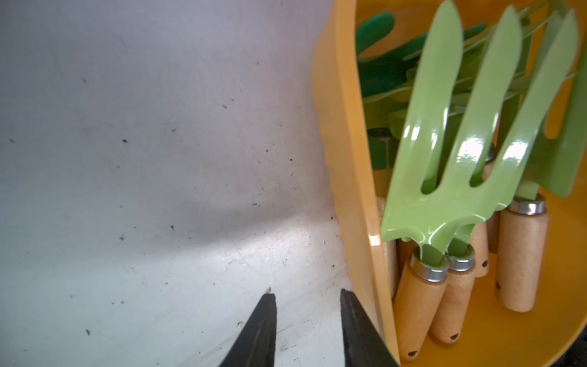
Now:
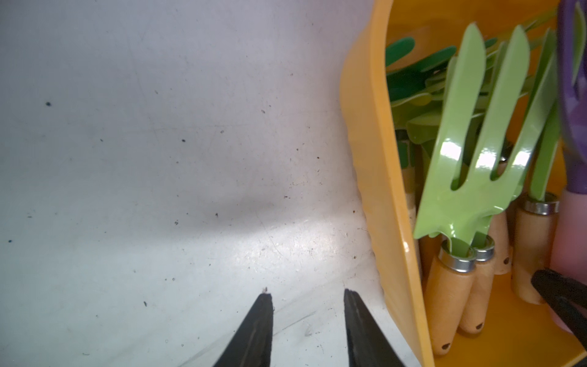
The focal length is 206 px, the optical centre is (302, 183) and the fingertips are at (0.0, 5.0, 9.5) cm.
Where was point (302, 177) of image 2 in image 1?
[273, 182]
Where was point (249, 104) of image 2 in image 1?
[206, 97]
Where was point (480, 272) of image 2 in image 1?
[455, 283]
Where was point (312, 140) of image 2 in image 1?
[284, 140]
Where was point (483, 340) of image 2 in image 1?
[458, 350]
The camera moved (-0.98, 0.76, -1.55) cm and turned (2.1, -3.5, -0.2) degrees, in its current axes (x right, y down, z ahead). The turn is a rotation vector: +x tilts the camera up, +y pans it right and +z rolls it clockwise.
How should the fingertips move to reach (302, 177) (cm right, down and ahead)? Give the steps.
In image 1: (273, 182)
Lens distortion: small
Corrected for the turn = (273, 182) rotated by (-2.1, 3.5, 0.2) degrees = (286, 189)
Disparity in x = 286 - 302 = -16 px
Pixels from centre = 286 - 302 = -16 px
Depth = (focal length * move right - pixels from centre * move ahead) / disparity = (206 * (-0.98) - (-16) * (-1.55)) / (-16) = (-201.88 - 24.8) / (-16) = -226.68 / (-16) = 14.2 cm
Right of the camera = (x - centre x) * depth / focal length = (302 - 302) * 14.2 / 206 = 0.0 cm
Down from the camera = (y - centre y) * depth / focal length = (177 - 183) * 14.2 / 206 = -0.4 cm
Offset = (right, down, depth) - fingertips = (0.0, -0.4, 14.2) - (0.0, 5.0, 9.5) = (0.0, -5.4, 4.7) cm
If I closed now, would that point be between the fingertips? no
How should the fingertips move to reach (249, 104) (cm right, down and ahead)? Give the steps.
In image 1: (206, 97)
Lens distortion: small
Corrected for the turn = (206, 97) rotated by (-2.1, 3.5, 0.2) degrees = (222, 108)
Disparity in x = 222 - 249 = -27 px
Pixels from centre = 222 - 302 = -80 px
Depth = (focal length * move right - pixels from centre * move ahead) / disparity = (206 * (-0.98) - (-80) * (-1.55)) / (-27) = (-201.88 - 124) / (-27) = -325.88 / (-27) = 12.1 cm
Right of the camera ≈ -3.1 cm
Down from the camera ≈ -4.4 cm
Offset = (right, down, depth) - fingertips = (-3.1, -4.4, 12.1) - (0.0, 5.0, 9.5) = (-3.1, -9.4, 2.6) cm
If I closed now, would that point be between the fingertips? no
